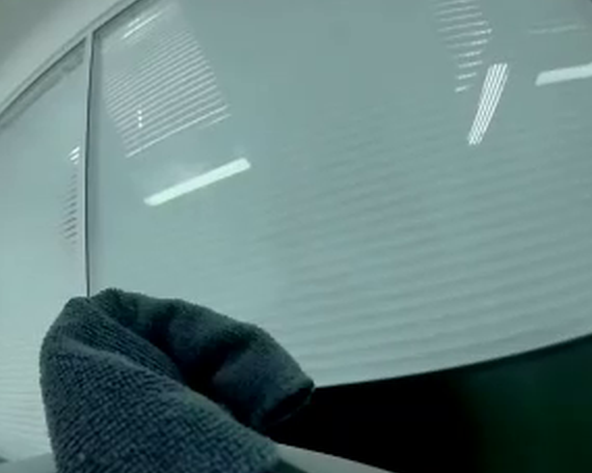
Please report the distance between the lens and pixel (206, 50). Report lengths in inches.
Approx. 28.4 inches.
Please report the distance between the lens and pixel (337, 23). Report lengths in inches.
Approx. 25.7 inches.
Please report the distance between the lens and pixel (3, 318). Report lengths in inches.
Approx. 25.6 inches.
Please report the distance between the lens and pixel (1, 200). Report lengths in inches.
Approx. 31.9 inches.
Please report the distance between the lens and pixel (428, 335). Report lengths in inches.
Approx. 18.0 inches.
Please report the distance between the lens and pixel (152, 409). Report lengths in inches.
Approx. 2.1 inches.
